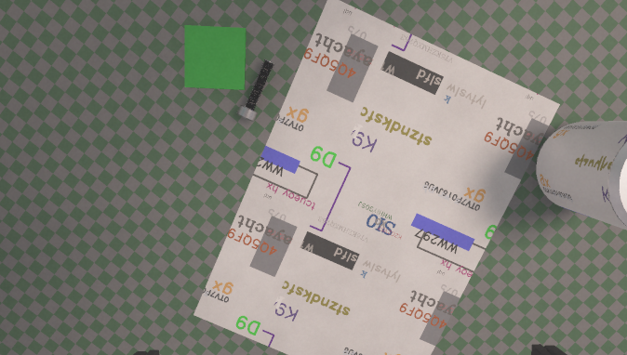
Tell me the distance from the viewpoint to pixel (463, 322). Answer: 39.7 cm
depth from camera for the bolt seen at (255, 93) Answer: 37.2 cm
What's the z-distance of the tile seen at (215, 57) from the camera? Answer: 37.8 cm
